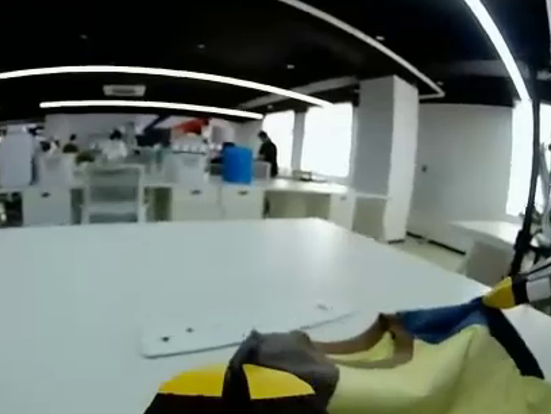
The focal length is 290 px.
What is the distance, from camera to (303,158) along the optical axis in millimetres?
6182

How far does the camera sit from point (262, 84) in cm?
507.5

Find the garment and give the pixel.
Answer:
[439,413]

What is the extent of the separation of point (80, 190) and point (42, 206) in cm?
30.7

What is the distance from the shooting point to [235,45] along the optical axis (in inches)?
139.90

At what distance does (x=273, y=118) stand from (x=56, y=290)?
20.729ft

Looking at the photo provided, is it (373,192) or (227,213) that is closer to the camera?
(227,213)

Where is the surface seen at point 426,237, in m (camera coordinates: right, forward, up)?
(2.640, 4.493, -0.439)

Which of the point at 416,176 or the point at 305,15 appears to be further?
the point at 416,176

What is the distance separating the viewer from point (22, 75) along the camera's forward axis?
2926 mm

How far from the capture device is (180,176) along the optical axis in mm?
2090

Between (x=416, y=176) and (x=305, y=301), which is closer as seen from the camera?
(x=305, y=301)

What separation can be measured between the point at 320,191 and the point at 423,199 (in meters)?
2.673

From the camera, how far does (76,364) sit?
20.1 cm

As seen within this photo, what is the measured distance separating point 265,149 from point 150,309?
4.379 meters

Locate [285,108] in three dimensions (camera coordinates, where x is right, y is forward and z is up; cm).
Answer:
(26.4, 603.7, 214.2)

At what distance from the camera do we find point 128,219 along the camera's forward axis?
184.2 centimetres

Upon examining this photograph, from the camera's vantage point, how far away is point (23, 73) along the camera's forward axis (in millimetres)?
2908
